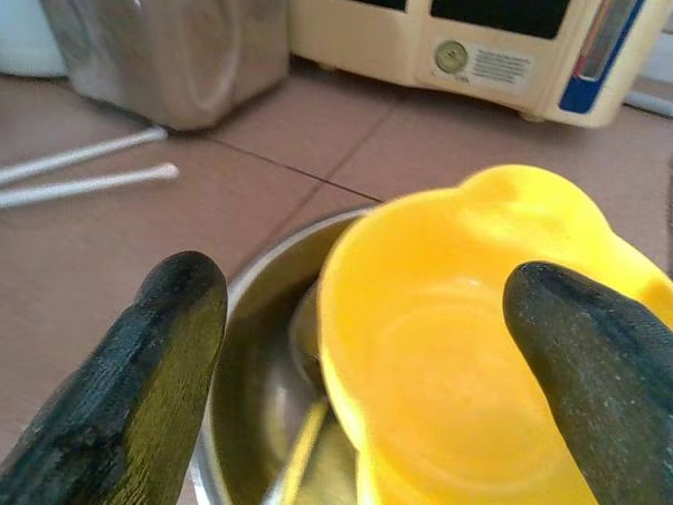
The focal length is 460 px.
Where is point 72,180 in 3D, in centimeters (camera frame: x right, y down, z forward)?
(-14.3, -3.9, 24.4)

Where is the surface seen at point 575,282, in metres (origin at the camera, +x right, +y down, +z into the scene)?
(0.045, 0.006, 0.085)

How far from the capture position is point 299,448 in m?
0.146

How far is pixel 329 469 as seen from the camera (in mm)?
149

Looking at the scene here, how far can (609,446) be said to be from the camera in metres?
0.068

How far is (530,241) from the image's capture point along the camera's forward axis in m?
0.168

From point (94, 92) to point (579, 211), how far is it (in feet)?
0.905

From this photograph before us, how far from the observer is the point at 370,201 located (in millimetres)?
246

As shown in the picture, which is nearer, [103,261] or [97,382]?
[97,382]

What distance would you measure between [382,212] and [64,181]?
0.188 metres

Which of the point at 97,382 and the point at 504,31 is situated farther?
the point at 504,31

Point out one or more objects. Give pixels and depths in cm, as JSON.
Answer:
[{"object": "shallow steel dish", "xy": [249, 321], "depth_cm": 15.8}]

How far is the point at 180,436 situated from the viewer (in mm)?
74

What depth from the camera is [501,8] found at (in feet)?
0.803

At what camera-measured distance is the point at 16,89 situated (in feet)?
1.008

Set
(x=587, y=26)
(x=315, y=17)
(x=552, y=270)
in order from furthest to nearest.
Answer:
(x=315, y=17) → (x=587, y=26) → (x=552, y=270)

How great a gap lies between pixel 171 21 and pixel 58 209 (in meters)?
0.110

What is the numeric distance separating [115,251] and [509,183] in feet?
0.575
